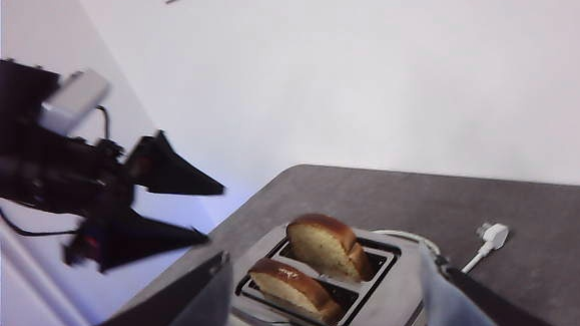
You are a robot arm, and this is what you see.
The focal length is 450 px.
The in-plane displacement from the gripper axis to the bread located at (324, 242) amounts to 0.5 cm left and 17.4 cm down.
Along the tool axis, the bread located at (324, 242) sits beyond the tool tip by 32.7 cm.
